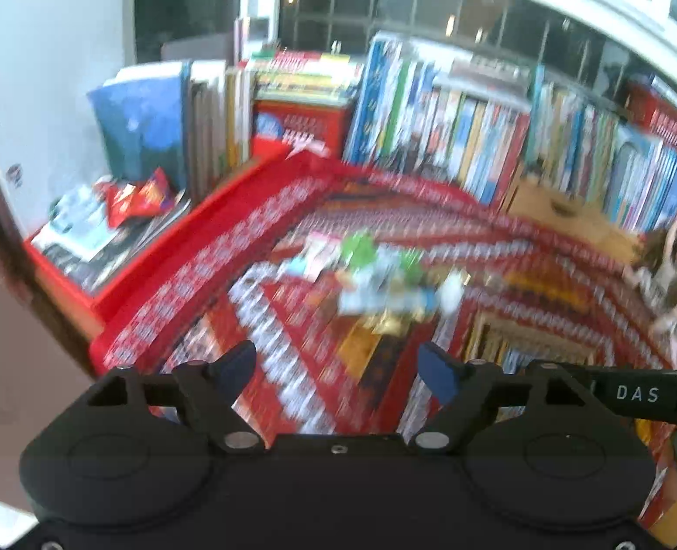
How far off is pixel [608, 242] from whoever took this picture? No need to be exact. About 54cm.
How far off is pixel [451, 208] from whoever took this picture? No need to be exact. About 62cm.
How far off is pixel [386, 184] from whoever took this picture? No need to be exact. About 65cm.
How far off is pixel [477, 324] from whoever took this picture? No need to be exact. About 41cm.
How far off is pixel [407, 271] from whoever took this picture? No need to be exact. About 42cm.
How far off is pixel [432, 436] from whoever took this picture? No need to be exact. About 6cm.
